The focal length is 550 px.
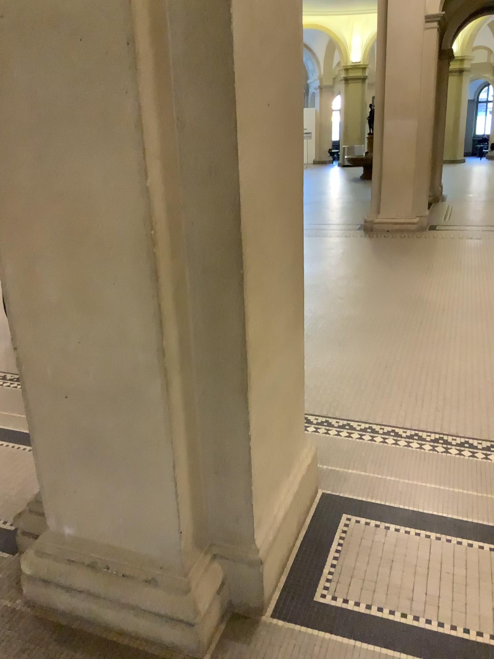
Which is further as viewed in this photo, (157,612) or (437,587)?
(437,587)

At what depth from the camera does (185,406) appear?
5.54 ft

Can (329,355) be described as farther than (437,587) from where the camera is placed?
Yes

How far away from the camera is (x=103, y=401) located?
5.49 feet

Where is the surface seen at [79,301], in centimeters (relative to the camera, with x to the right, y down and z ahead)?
(-48, -6, 158)

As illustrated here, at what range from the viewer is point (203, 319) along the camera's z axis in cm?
164

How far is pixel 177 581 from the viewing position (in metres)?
1.73

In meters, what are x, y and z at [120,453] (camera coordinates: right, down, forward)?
(-0.39, 0.41, 1.71)

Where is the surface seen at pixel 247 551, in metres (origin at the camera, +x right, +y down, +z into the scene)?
(0.00, 0.77, 1.85)

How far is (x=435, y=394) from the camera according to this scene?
3410mm

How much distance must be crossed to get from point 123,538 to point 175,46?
1.50 m

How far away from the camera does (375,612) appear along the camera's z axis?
1.86m

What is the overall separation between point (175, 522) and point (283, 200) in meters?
1.12

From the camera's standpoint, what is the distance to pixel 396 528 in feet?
7.43

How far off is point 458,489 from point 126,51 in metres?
2.22

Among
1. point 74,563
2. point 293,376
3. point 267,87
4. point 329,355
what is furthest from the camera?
point 329,355

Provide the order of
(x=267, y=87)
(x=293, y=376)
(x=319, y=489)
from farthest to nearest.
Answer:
(x=319, y=489) > (x=293, y=376) > (x=267, y=87)

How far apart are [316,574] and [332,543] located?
18cm

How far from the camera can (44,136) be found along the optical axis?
57.1 inches

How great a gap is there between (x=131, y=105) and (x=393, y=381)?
9.02 feet

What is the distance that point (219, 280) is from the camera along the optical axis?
1.61 m

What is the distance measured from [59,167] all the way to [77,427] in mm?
801

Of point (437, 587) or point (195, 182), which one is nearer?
point (195, 182)
